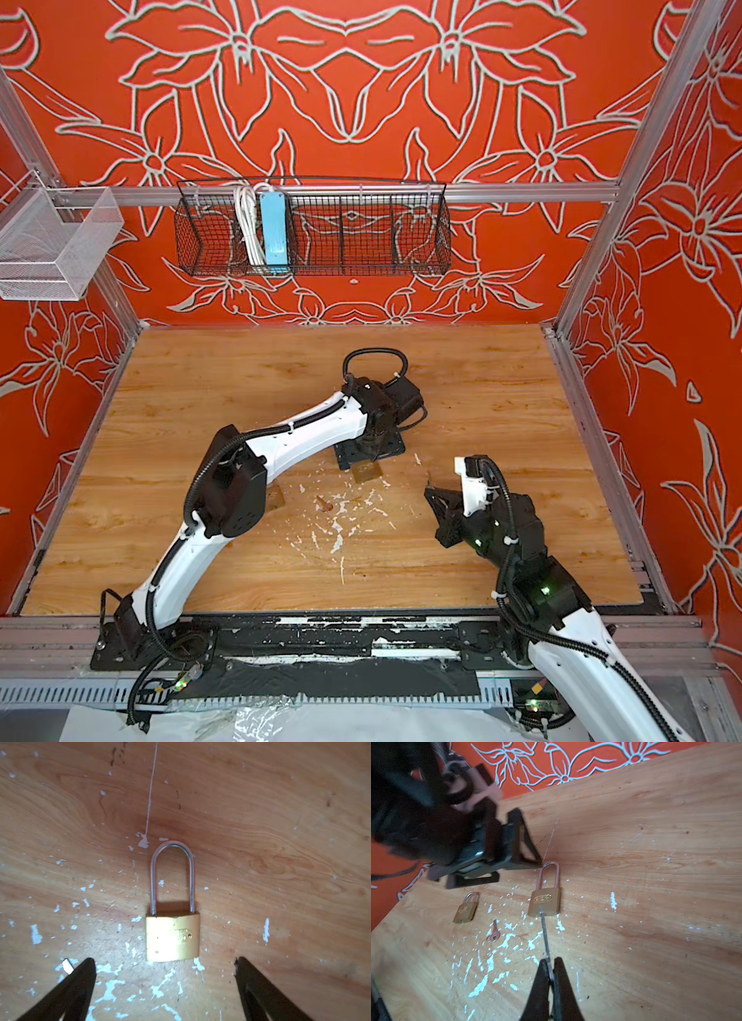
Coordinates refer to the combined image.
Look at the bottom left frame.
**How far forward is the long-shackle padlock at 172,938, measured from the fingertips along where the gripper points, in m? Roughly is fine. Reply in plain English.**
The gripper's remaining advance to be level with the long-shackle padlock at 172,938 is 0.05 m.

